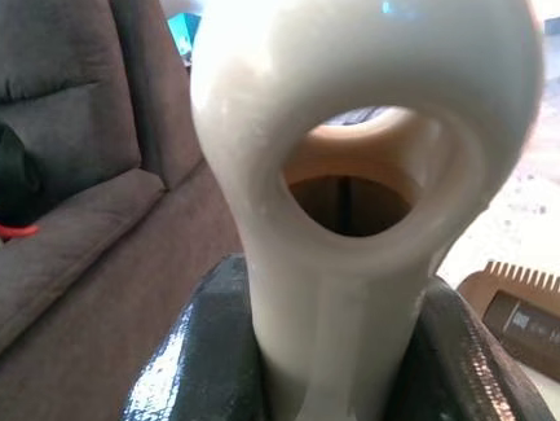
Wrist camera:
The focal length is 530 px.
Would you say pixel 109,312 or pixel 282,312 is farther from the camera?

Pixel 109,312

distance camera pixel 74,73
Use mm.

920 mm

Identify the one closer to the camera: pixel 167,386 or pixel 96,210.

Pixel 167,386

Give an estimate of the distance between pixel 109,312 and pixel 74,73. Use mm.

417 mm

